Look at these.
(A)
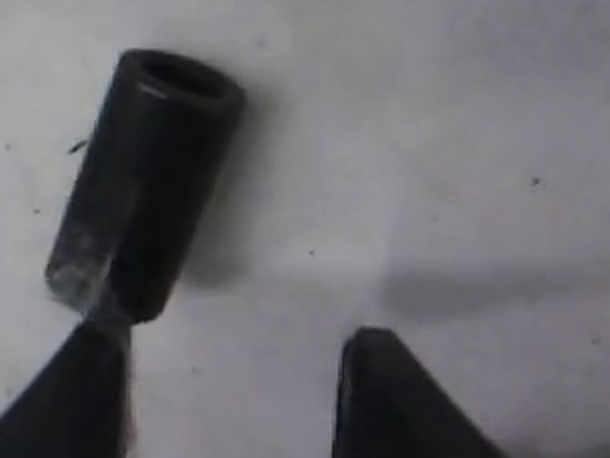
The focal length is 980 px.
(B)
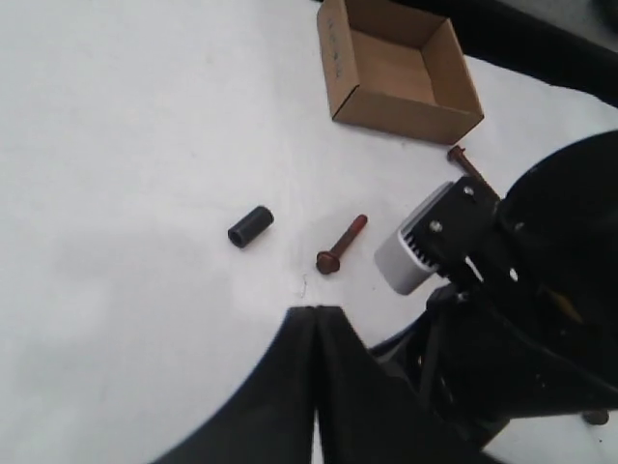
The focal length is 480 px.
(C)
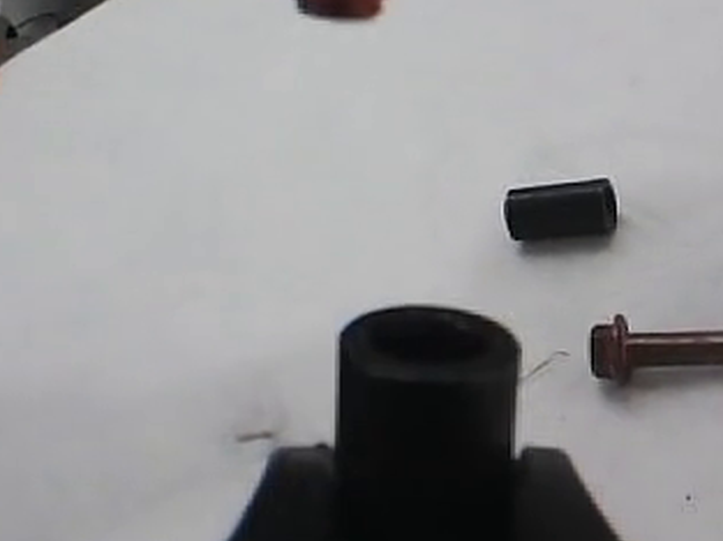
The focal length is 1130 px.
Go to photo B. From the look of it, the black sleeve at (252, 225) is 35.2 centimetres from the camera.
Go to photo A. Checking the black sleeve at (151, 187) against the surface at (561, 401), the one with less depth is the black sleeve at (151, 187).
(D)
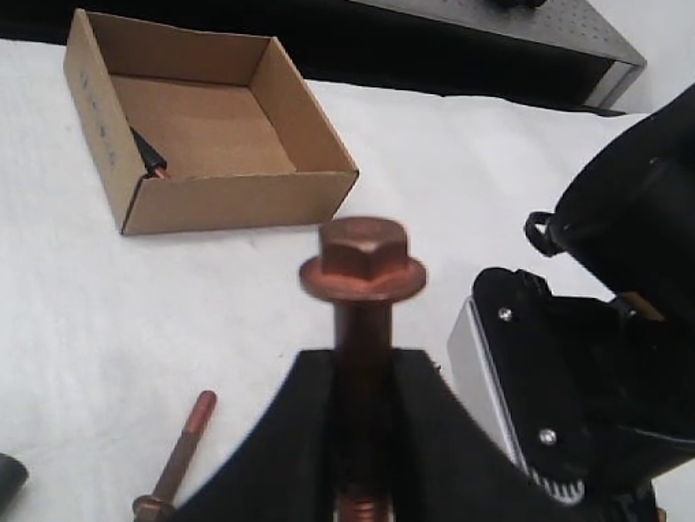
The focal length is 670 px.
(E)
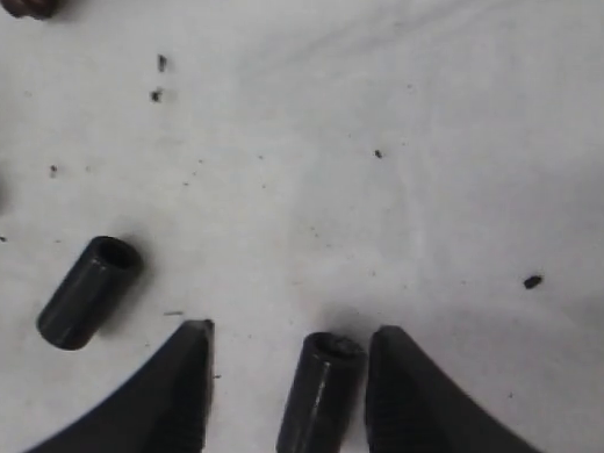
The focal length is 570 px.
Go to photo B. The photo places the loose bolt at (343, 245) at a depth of 38.5 centimetres.
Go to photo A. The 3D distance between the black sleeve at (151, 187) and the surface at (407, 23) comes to 3.9 centimetres.
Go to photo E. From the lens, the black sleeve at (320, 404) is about 15.4 centimetres away.
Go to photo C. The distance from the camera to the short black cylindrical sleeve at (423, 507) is 10.7 centimetres.
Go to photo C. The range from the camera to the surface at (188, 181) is 47.1 centimetres.
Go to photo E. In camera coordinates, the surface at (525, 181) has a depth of 14.2 centimetres.
